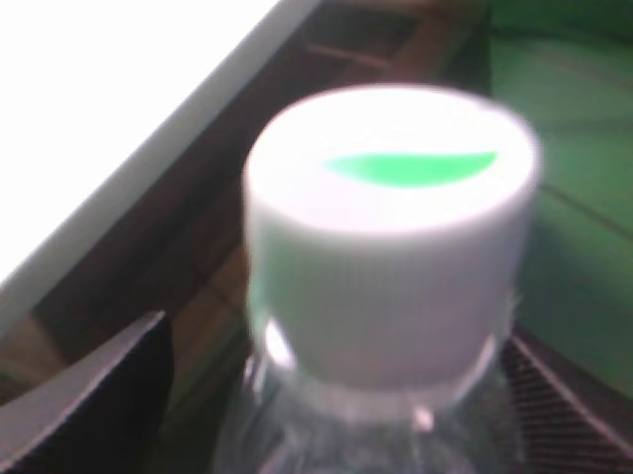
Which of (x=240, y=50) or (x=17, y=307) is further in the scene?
(x=240, y=50)

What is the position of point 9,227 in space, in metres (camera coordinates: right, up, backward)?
(-0.107, -0.002, -0.171)

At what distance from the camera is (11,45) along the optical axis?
0.741 ft

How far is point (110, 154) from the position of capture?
0.591 feet

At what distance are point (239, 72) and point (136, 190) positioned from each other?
6.3 cm

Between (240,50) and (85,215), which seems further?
(240,50)

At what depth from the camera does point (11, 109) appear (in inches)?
8.16

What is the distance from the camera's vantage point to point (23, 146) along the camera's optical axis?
0.638ft

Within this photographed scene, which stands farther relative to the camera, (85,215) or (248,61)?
(248,61)

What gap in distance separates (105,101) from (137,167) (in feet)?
0.118

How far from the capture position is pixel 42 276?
169 millimetres

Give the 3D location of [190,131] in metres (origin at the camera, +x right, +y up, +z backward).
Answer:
(-0.050, 0.035, -0.192)

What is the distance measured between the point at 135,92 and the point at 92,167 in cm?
3.7

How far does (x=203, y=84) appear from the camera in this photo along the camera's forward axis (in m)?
0.189

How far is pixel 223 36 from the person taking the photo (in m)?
0.198

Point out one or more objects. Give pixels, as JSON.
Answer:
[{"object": "water bottle", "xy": [385, 247]}]

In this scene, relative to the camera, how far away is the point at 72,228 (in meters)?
0.171

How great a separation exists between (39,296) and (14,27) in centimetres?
13.9
